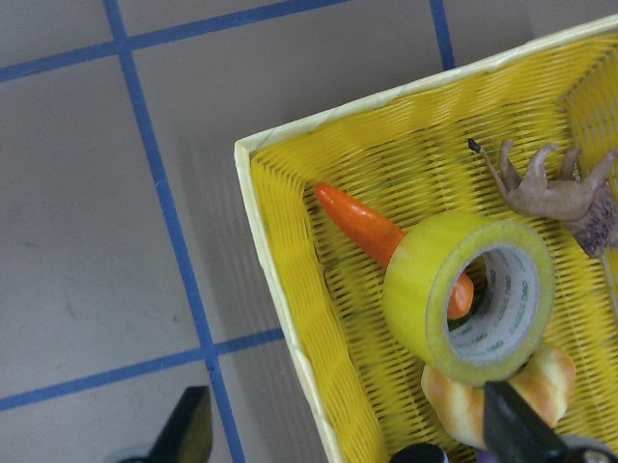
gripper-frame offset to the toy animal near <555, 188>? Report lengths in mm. 165 mm right, then 70 mm up, then 174 mm forward.
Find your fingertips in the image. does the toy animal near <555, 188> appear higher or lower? Higher.
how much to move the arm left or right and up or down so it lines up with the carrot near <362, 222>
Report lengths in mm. 24 mm right, then 46 mm up.
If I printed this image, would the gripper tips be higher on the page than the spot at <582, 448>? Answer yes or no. Yes.
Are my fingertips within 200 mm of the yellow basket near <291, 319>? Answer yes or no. Yes.
